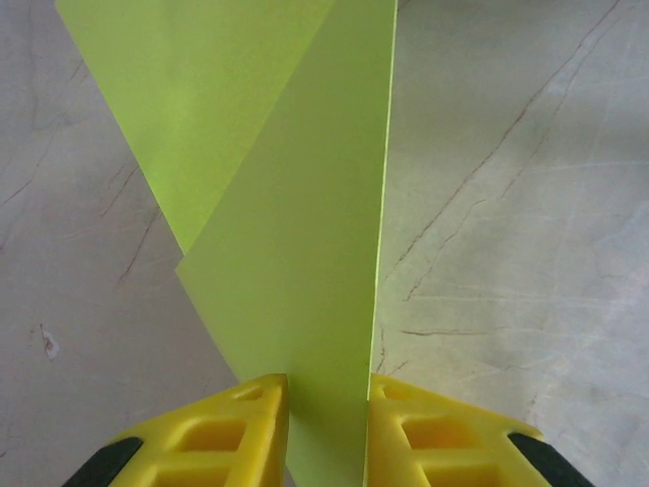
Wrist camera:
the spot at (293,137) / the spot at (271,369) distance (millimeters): 61
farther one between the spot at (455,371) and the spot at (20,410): spot at (20,410)
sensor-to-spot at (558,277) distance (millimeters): 95
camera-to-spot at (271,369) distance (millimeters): 101
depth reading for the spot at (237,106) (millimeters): 112
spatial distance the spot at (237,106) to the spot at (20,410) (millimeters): 119
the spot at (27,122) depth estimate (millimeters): 135
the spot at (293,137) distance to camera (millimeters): 105
